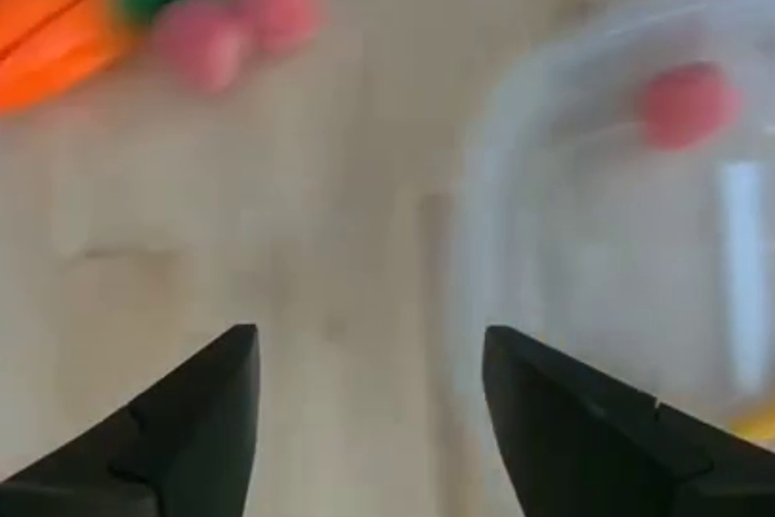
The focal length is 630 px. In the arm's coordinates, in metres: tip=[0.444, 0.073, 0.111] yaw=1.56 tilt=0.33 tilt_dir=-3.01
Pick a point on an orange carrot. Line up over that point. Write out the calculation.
Orange carrot: at (27, 37)
Going straight down, the gripper lands at: (373, 286)
Gap right in the picture ≈ -0.106 m
Gap up in the picture ≈ 0.079 m
Picture right, in the arm's axes = (cos(yaw), sin(yaw)) = (cos(1.56), sin(1.56)) = (0.011, 1.000)
Picture up, in the arm's axes = (-sin(yaw), cos(yaw)) = (-1.000, 0.011)
Move = gap right · picture right + gap up · picture up = -0.106 · (0.011, 1.000) + 0.079 · (-1.000, 0.011) = (-0.080, -0.105) m
Target = tip + move = (0.444, 0.073) + (-0.080, -0.105) = (0.364, -0.032) m
Length of the move = √((-0.080)² + (-0.105)²) = 0.132 m
Lined up before the move (within 0.02 m)? 0.132 ≥ 0.02, so no
